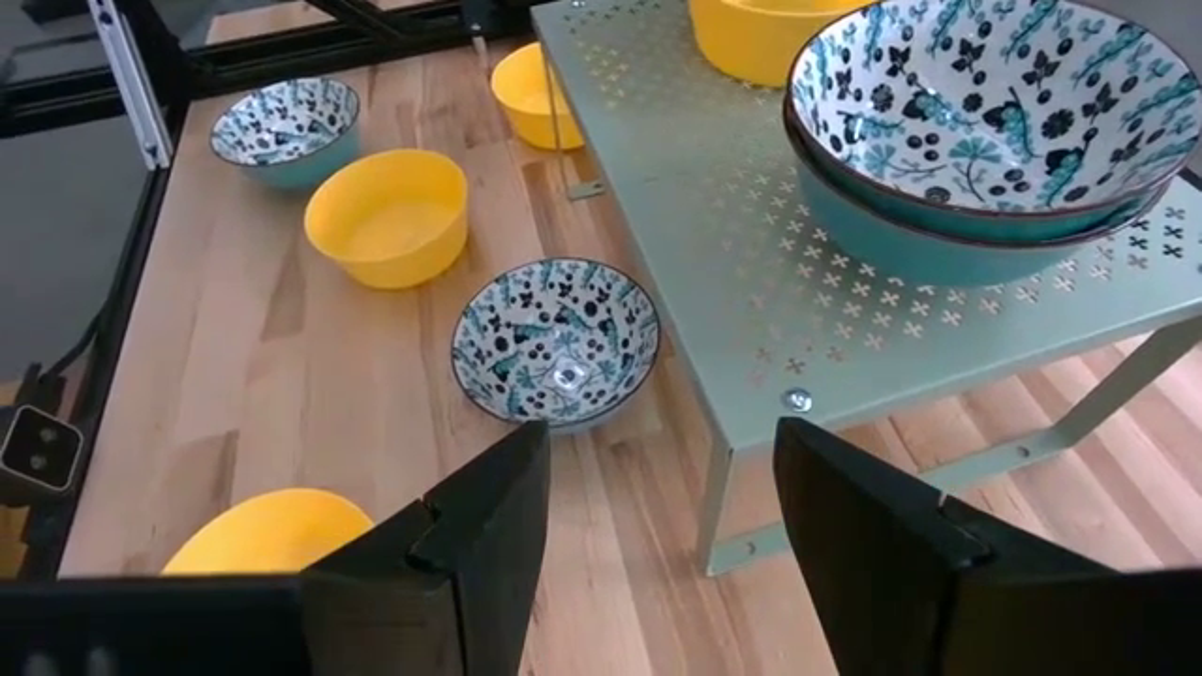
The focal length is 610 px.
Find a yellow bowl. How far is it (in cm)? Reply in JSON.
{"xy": [385, 215], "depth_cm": 49.2}
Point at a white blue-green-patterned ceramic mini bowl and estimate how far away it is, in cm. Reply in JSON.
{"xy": [286, 132], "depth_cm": 54.9}
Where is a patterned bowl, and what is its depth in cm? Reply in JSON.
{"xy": [1000, 113], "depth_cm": 23.5}
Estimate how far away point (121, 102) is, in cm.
61.7
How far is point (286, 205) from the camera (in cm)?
52.3
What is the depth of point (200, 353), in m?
0.43
